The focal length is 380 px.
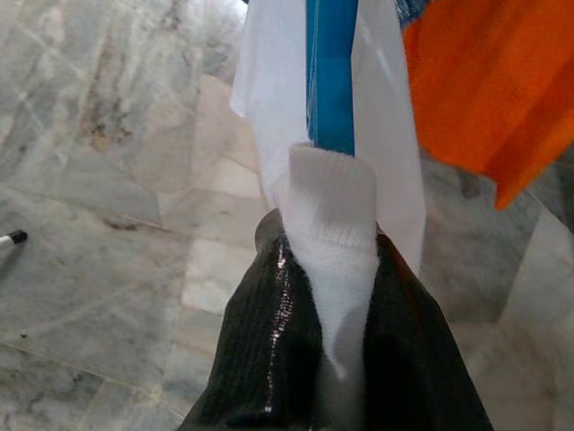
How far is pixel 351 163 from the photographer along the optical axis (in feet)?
0.209

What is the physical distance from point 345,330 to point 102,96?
1111 millimetres

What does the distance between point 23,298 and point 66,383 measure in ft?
0.656

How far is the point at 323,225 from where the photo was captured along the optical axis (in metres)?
0.063

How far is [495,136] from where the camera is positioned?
70.5 cm

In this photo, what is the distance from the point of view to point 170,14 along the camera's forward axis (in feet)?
3.846

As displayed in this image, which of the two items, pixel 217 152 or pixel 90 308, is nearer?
pixel 90 308

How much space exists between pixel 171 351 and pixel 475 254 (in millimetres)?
661

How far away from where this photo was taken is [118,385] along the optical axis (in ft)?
2.235

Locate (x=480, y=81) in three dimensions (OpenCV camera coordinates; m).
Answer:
(0.343, -0.237, 0.667)

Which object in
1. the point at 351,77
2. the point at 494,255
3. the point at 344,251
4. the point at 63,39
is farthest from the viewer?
the point at 63,39

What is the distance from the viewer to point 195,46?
3.611 ft

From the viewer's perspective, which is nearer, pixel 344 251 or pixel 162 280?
pixel 344 251

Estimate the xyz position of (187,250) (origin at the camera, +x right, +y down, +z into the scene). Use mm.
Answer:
(-210, 73, 802)

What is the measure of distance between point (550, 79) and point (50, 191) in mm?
1009

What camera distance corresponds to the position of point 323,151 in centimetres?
6.4

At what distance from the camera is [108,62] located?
1.062 metres

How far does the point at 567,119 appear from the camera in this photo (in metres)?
0.604

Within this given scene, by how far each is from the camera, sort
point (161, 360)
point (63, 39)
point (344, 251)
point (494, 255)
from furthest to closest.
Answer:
1. point (63, 39)
2. point (494, 255)
3. point (161, 360)
4. point (344, 251)

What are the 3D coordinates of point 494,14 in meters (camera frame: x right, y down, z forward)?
(0.333, -0.323, 0.602)

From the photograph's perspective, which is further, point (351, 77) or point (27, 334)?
point (27, 334)

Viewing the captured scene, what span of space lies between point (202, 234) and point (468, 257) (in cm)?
58.2

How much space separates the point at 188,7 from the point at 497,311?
1208 millimetres
